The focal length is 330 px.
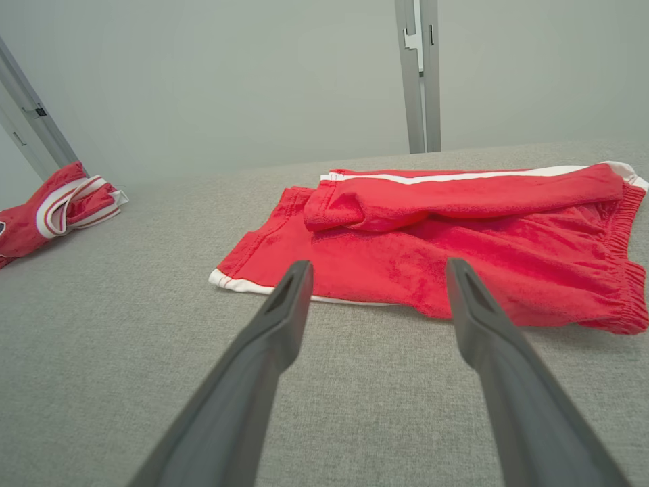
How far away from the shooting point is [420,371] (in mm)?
200

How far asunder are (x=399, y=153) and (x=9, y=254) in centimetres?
70.3

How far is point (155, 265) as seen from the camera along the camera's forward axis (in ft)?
1.194

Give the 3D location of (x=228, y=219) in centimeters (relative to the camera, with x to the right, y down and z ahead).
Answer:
(-11.1, -2.8, 40.6)

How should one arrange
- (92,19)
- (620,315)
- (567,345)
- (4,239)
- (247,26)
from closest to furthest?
1. (620,315)
2. (567,345)
3. (4,239)
4. (247,26)
5. (92,19)

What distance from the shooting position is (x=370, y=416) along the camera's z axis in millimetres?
192

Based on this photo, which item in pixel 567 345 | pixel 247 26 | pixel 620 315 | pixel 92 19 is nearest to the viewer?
pixel 620 315

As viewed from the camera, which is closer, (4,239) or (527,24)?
(4,239)

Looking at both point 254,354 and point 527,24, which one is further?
point 527,24

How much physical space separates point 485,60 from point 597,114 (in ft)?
0.860

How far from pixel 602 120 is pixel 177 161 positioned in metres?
1.042

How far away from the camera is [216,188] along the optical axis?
1.657ft

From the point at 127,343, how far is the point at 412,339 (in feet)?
0.757

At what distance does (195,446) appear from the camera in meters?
0.057

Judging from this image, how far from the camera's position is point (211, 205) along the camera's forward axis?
452mm

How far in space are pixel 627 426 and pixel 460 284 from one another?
15.6 centimetres

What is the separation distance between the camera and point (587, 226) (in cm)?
22.8

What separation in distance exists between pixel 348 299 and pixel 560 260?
14.4 cm

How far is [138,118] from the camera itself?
0.918 meters

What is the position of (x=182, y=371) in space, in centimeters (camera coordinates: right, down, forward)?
(-10.1, 9.3, 25.2)

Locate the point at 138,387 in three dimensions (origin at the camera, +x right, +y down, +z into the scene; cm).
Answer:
(-13.3, 10.4, 25.4)

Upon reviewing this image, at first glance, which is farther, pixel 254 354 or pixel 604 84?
pixel 604 84

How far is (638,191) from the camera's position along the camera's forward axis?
0.245m
